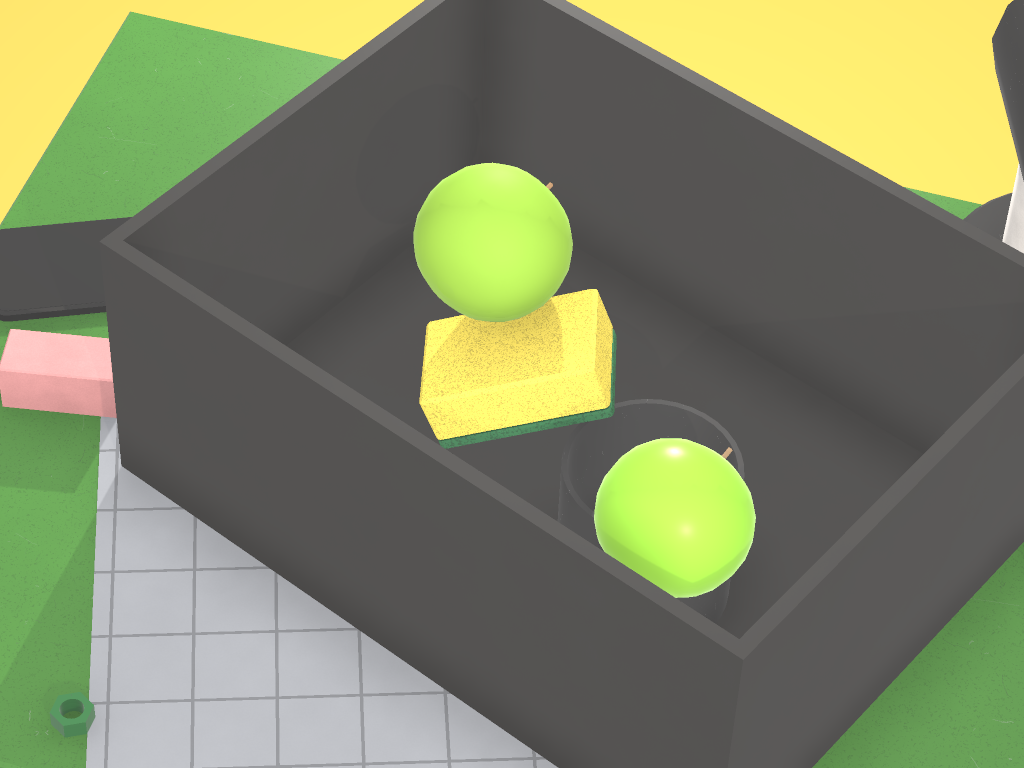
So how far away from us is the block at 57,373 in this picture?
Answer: 1.62 metres
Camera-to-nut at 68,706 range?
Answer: 1.50 metres
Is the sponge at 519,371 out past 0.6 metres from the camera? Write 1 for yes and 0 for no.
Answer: 1
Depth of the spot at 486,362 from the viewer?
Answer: 1.52 metres
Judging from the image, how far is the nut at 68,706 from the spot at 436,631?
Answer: 0.19 metres
